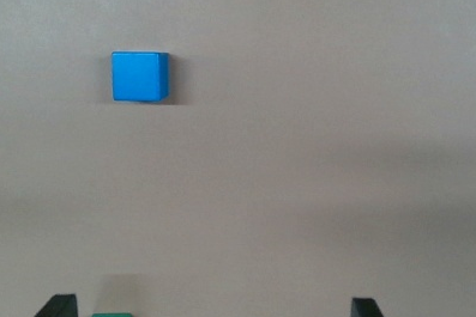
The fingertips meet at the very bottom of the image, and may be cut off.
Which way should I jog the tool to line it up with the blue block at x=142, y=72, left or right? Going by the photo, left.
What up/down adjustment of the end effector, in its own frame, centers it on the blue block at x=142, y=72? Go 0.093 m up.
